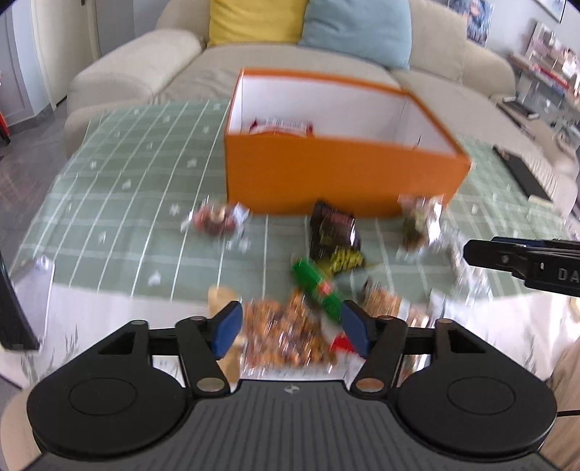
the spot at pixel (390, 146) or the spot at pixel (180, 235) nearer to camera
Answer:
The spot at pixel (390, 146) is closer to the camera.
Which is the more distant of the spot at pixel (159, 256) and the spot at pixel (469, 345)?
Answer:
Probably the spot at pixel (159, 256).
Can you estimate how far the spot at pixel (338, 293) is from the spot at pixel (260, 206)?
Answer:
approx 13.1 centimeters
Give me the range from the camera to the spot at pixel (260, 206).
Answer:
Roughly 31.1 centimeters.
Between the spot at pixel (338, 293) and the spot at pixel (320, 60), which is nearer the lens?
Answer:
That's the spot at pixel (338, 293).
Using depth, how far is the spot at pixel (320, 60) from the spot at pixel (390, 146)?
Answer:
About 69.8 centimeters, straight-line.
